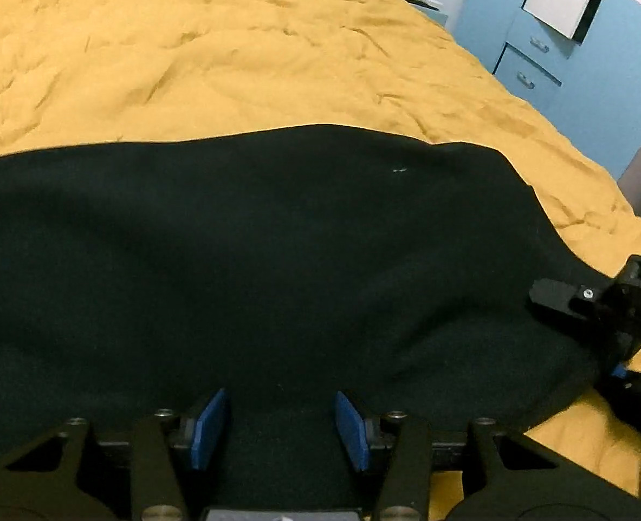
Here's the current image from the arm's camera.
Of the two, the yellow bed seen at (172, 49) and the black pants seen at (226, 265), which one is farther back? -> the yellow bed
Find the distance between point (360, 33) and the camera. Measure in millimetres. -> 504 mm
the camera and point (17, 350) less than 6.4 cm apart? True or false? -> false
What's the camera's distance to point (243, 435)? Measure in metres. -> 0.126 m
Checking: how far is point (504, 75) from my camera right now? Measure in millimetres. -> 1569 mm
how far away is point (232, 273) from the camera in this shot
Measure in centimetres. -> 16.8 cm
